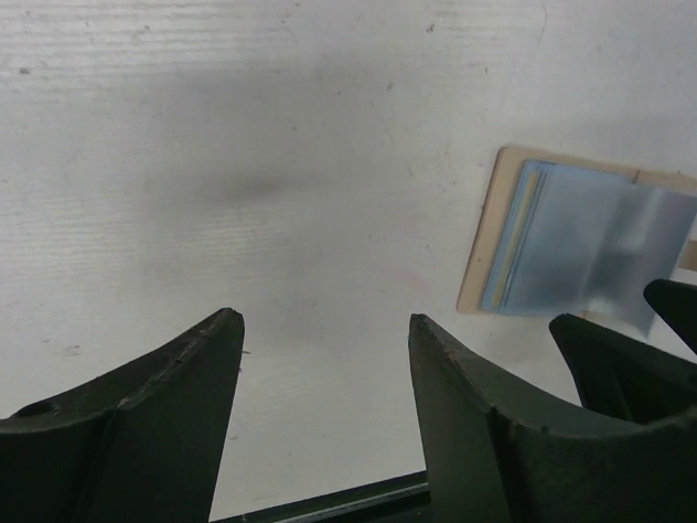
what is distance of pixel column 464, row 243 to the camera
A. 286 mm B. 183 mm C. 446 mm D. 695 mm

A.

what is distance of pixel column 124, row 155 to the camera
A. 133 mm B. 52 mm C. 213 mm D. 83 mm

C.

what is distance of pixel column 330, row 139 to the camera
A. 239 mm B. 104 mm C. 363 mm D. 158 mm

A.

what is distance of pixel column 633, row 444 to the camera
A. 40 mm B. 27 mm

A.

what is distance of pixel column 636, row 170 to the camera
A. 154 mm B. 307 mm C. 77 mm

B.

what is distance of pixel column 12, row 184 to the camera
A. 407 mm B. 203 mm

B.

